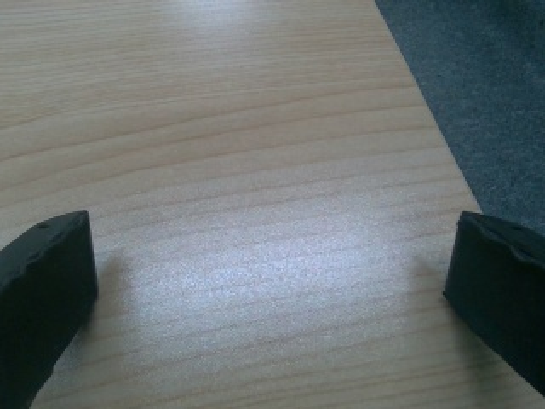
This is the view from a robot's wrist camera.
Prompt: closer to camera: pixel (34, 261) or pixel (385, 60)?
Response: pixel (34, 261)

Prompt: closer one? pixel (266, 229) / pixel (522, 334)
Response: pixel (522, 334)

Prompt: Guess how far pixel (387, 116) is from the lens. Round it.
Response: 6 inches

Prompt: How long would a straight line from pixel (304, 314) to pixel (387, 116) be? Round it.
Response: 4 inches

